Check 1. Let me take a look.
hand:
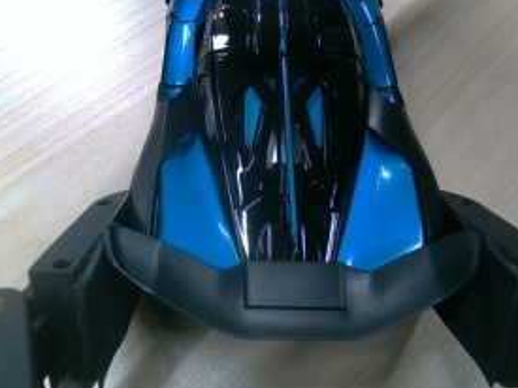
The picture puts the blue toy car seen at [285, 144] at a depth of eight centimetres.
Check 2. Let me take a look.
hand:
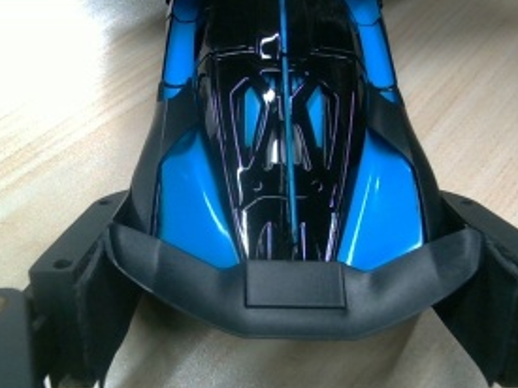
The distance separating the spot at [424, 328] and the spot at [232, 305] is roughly six centimetres.
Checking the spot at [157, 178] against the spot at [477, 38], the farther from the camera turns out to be the spot at [477, 38].
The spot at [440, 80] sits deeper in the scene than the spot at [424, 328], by four centimetres.
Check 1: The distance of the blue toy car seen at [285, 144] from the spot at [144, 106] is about seven centimetres.
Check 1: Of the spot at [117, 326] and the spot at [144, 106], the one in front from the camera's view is the spot at [117, 326].
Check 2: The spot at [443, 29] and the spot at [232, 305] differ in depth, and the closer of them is the spot at [232, 305].
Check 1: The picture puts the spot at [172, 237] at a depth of seven centimetres.
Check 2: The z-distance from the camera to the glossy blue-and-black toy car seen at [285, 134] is eight centimetres.
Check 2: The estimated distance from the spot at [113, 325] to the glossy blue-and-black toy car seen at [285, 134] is five centimetres.
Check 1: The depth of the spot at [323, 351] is ten centimetres.
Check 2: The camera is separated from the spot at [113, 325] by seven centimetres.
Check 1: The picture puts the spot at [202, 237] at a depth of seven centimetres.
